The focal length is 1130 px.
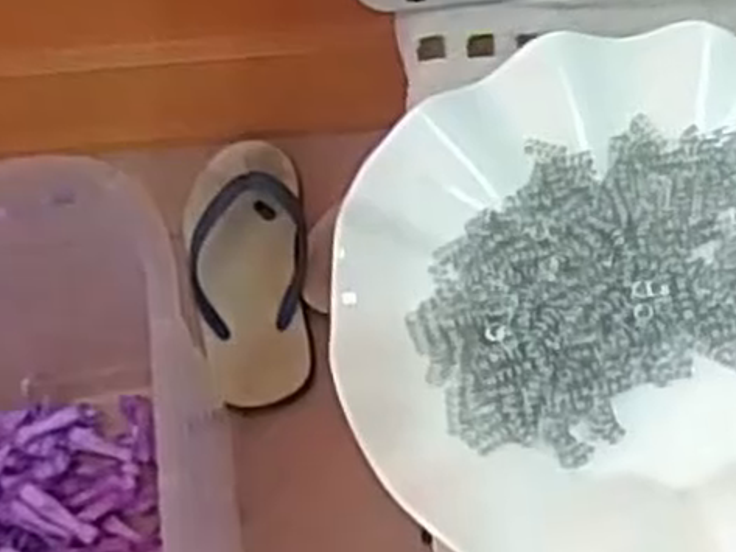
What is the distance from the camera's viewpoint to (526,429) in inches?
12.34

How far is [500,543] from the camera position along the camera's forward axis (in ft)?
0.954

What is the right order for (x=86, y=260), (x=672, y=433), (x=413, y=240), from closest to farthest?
(x=672, y=433)
(x=413, y=240)
(x=86, y=260)

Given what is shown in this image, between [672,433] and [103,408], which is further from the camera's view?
[103,408]

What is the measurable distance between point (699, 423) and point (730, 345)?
0.083 ft

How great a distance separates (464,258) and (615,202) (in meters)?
0.051

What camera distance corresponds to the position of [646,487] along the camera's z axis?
30.2 cm

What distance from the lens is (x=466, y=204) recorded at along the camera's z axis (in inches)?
13.74

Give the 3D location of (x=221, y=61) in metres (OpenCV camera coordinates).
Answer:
(-0.112, -0.173, 0.942)

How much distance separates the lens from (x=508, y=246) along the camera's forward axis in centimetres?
33.9

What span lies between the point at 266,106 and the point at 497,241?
2.166ft

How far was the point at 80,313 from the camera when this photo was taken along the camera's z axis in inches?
36.93

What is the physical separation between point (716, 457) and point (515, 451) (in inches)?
2.21

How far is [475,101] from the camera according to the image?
1.170ft

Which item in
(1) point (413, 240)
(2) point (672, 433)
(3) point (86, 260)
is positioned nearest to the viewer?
(2) point (672, 433)

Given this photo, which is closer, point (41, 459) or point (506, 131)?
point (506, 131)

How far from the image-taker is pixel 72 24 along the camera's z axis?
2.972 feet

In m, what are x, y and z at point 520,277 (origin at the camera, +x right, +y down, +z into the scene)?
(0.046, 0.000, 0.333)

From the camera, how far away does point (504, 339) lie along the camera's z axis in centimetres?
32.2

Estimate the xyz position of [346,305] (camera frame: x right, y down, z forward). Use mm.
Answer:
(-5, 8, 330)

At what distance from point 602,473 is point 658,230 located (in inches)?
3.08

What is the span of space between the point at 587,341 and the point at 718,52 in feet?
0.365

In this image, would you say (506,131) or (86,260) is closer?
(506,131)
